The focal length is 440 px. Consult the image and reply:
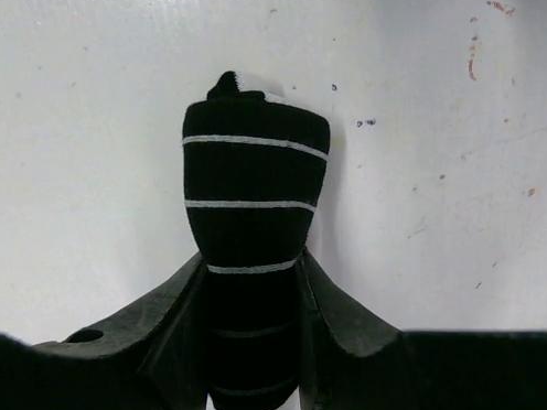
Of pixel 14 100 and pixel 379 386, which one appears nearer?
pixel 379 386

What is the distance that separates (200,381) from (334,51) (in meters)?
0.105

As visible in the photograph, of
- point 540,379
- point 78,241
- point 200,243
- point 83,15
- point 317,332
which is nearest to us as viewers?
point 540,379

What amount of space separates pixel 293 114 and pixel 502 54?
0.073m

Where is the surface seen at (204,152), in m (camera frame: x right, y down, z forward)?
(-0.018, -0.014, 0.114)

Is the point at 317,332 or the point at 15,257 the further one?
the point at 15,257

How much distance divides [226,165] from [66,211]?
8.8cm

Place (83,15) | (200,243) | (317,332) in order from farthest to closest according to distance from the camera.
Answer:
(83,15), (200,243), (317,332)

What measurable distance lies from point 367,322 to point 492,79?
0.326 ft

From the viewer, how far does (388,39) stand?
136 mm

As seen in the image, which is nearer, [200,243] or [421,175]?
[200,243]

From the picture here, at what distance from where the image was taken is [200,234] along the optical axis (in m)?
0.118

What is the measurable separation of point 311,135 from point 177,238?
0.075 metres

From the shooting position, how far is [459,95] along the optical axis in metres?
0.141

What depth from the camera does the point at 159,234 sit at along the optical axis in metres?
0.168

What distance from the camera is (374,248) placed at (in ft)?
0.536

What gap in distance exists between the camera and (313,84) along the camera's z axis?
14.3cm

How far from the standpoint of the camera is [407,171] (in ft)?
0.498

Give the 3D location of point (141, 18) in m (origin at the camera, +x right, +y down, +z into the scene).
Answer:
(-0.043, -0.061, 0.139)

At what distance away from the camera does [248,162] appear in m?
0.112

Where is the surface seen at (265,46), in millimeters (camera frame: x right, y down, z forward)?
(-3, -51, 140)

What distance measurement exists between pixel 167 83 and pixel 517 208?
130mm

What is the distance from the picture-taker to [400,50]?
0.451 ft
